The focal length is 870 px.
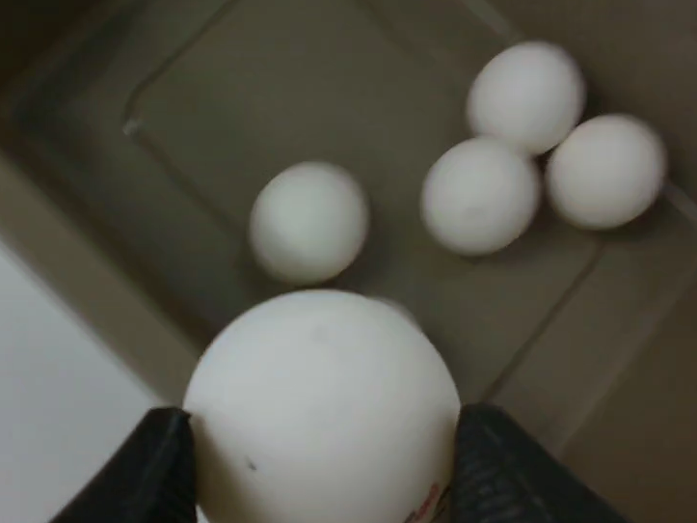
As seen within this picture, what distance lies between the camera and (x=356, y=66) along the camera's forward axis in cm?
34.3

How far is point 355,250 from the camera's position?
288mm

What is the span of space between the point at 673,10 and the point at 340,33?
12.0cm

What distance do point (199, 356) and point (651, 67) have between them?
0.21 m

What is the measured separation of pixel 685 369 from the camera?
0.32 metres

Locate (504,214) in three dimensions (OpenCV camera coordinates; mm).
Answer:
(54, -16, 308)

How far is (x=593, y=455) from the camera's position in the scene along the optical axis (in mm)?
312

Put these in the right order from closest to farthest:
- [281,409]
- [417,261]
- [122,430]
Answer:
[281,409] < [122,430] < [417,261]

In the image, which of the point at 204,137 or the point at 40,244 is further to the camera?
the point at 204,137

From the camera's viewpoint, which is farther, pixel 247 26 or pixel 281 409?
pixel 247 26

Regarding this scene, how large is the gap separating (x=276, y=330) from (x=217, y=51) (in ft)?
0.77

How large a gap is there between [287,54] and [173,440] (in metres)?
0.26

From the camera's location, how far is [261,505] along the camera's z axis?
4.32 inches

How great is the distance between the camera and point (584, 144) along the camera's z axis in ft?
1.04

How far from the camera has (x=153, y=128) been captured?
1.049ft

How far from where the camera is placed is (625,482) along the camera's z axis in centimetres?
29.1

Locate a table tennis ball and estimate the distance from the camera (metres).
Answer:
(323,424), 0.109 metres

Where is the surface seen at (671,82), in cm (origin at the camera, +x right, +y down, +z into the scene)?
(12.0, -6.7, 33.4)
